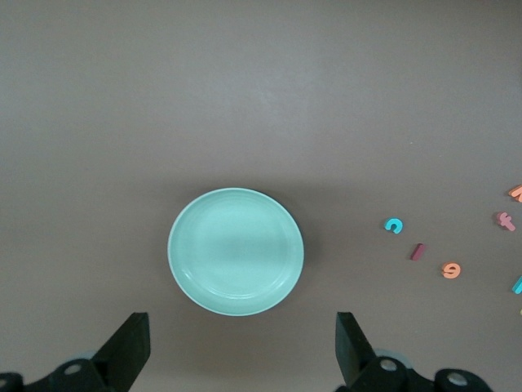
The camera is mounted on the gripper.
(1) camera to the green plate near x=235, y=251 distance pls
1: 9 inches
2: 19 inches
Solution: 2
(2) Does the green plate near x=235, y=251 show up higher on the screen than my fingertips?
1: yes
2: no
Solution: 1
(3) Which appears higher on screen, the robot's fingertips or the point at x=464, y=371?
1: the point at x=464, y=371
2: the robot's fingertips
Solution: 2
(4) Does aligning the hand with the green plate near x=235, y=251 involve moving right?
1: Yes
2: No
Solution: 2
